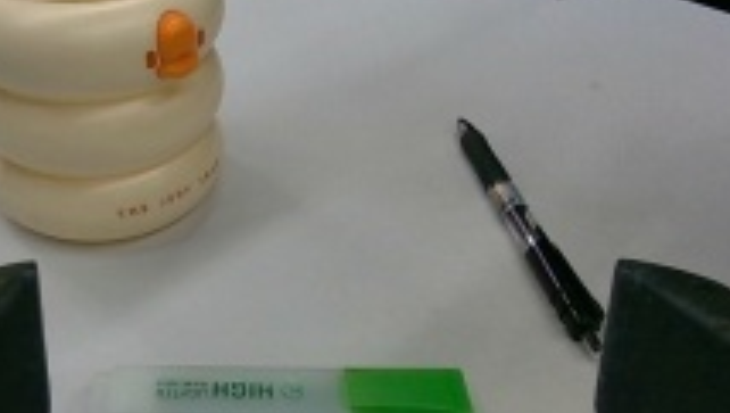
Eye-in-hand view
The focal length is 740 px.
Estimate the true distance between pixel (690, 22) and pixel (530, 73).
14.6 centimetres
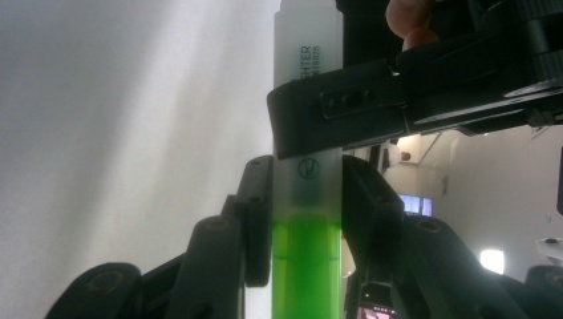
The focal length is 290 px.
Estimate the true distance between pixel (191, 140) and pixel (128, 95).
5.0 centimetres
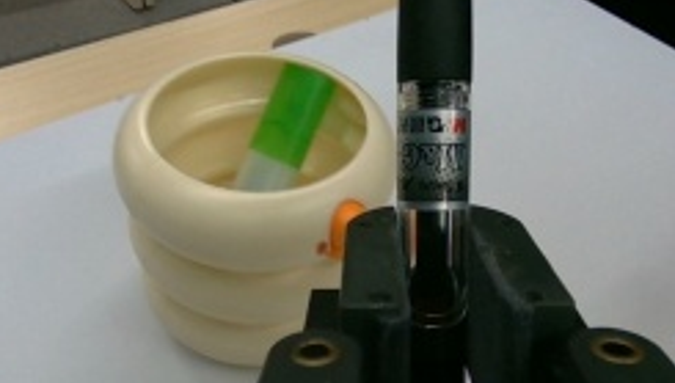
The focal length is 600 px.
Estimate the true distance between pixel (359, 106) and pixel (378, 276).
15.3 centimetres
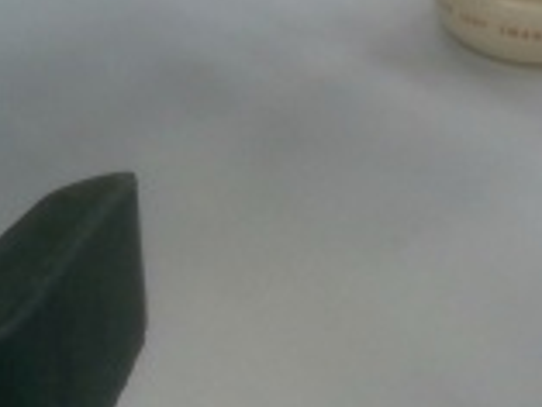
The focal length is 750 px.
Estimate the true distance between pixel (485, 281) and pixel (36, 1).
31.6 centimetres
